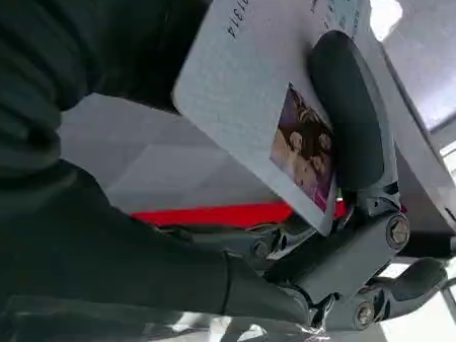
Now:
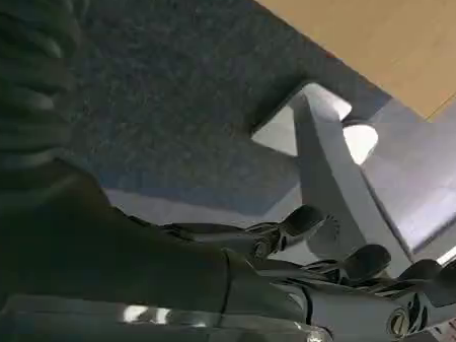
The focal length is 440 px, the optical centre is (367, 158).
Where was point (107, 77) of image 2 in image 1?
out of view
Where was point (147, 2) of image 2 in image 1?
out of view
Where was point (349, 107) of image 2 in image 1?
out of view
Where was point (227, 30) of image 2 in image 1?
out of view
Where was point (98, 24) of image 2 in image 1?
out of view
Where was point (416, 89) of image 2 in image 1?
out of view
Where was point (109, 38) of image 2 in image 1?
out of view
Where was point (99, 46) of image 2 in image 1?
out of view
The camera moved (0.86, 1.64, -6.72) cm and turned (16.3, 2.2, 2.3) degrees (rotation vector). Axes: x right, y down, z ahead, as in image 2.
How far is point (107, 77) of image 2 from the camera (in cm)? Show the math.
In image 1: out of view, so can't triangulate
Depth by eye ≈ 121.6 cm
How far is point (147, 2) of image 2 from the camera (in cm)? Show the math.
In image 1: out of view, so can't triangulate
Depth by eye ≈ 111.1 cm
